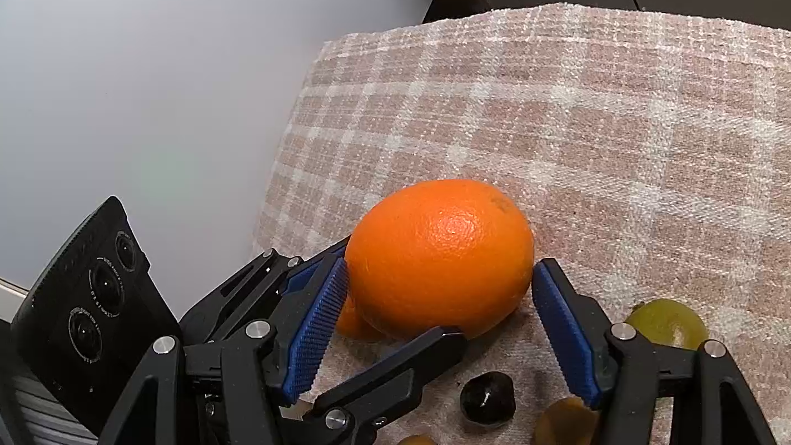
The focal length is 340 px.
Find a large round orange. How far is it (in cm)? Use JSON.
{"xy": [440, 257], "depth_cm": 10.5}
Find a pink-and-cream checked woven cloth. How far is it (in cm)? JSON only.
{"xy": [657, 135], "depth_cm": 12.1}
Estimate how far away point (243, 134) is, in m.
0.299
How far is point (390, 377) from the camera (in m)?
0.090
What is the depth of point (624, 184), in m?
0.125
